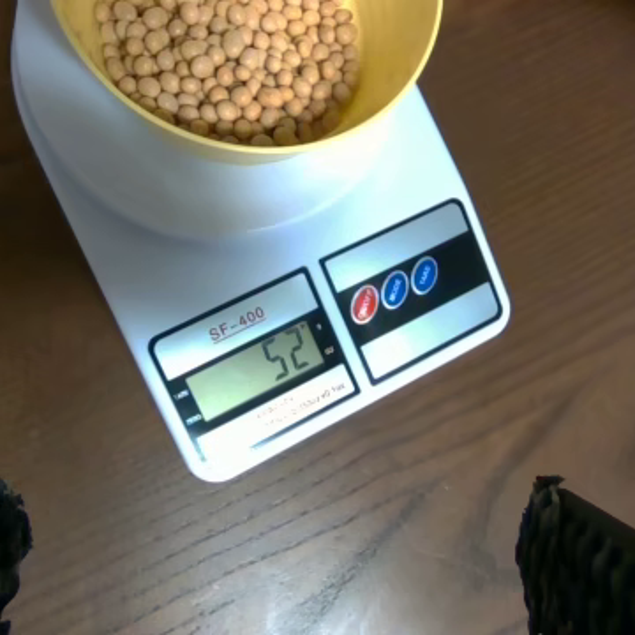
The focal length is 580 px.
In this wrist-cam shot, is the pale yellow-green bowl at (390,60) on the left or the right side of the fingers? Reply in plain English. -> In the photo, the pale yellow-green bowl at (390,60) is found to the right of the gripper.
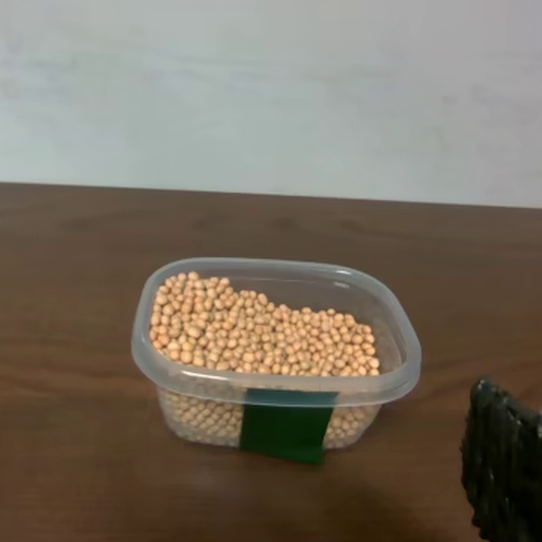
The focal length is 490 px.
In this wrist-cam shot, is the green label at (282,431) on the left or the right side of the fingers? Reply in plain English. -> In the photo, the green label at (282,431) is found to the right of the gripper.
